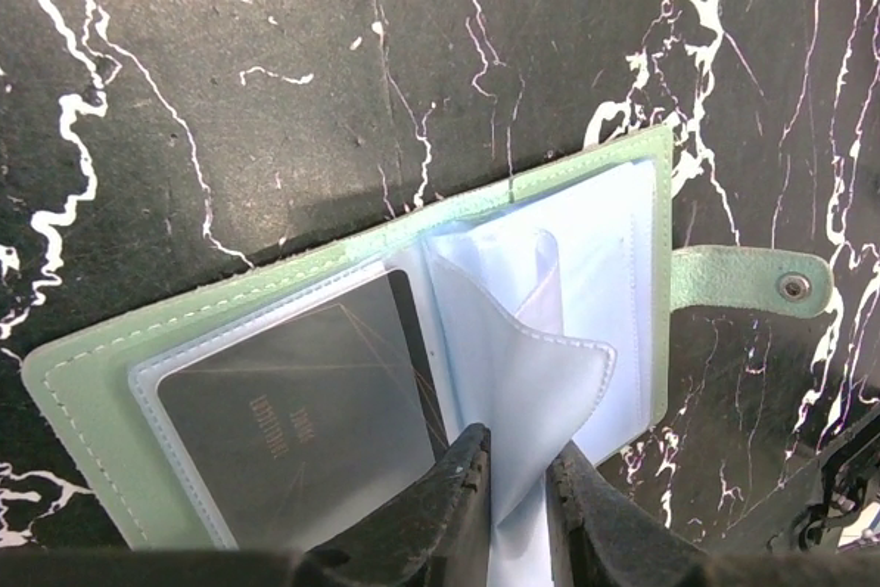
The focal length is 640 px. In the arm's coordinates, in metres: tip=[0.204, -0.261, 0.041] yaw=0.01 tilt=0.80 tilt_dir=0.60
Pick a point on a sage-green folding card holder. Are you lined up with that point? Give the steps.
Sage-green folding card holder: at (549, 276)
Where the gripper would land if lowered vertically: (474, 408)
Offset right in the image ≈ 0.023 m
Offset up in the image ≈ 0.030 m
Image right, in the arm's axes = (cos(yaw), sin(yaw)) = (cos(0.01), sin(0.01)) = (1.000, 0.010)
Image up, in the arm's axes = (-sin(yaw), cos(yaw)) = (-0.010, 1.000)
Move = offset right · image right + offset up · image up = 0.023 · (1.000, 0.010) + 0.030 · (-0.010, 1.000) = (0.023, 0.030) m
Target = tip + move = (0.204, -0.261) + (0.023, 0.030) = (0.227, -0.231) m
Length of the move = √(0.023² + 0.030²) = 0.038 m
Lined up (within 0.02 m)? 0.038 ≥ 0.02, so no
